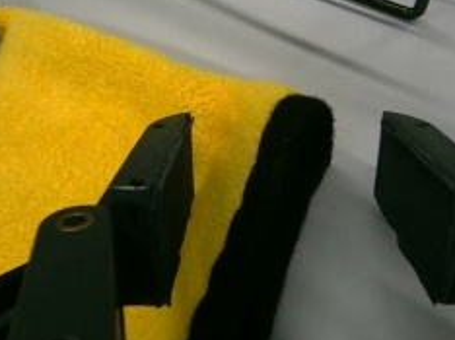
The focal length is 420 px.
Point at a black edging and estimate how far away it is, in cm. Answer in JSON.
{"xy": [232, 323], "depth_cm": 8.3}
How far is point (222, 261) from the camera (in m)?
0.081
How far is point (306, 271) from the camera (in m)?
0.110
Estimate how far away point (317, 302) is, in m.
0.106
